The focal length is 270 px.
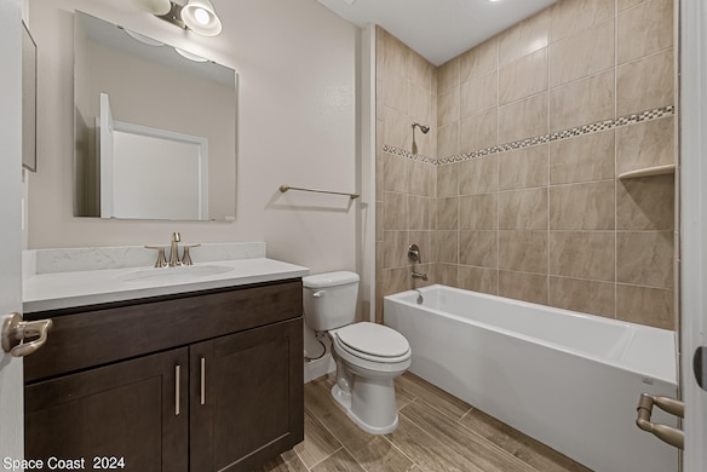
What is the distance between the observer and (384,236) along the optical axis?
2.18 meters

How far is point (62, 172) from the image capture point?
107 centimetres

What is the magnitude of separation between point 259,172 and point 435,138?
1759 millimetres

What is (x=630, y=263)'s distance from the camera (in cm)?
169

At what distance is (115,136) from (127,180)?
0.21 meters

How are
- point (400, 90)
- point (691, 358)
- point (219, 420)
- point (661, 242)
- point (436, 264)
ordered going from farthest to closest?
point (436, 264) > point (400, 90) > point (661, 242) > point (219, 420) > point (691, 358)

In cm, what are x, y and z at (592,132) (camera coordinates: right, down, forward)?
(150, -66, 177)

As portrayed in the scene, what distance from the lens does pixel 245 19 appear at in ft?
5.00

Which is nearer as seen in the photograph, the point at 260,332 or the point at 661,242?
the point at 260,332

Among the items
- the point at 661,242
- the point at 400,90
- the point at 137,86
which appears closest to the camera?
the point at 137,86

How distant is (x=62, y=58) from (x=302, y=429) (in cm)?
192

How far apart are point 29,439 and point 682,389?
1393 mm

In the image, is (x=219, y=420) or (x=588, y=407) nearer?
(x=219, y=420)

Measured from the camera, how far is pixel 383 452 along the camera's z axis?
135 cm

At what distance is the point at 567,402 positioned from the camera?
4.44 ft

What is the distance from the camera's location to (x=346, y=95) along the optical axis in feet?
6.67

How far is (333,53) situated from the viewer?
1.94 meters

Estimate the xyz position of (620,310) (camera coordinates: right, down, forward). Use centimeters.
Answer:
(161, 45, 174)

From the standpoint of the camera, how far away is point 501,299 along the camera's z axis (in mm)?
2189

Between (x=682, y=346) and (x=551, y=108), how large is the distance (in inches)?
80.9

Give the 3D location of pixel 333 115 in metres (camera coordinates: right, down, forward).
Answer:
(-0.16, -0.89, 1.96)

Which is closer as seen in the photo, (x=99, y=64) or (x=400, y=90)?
(x=99, y=64)

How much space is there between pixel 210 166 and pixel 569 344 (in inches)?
97.7
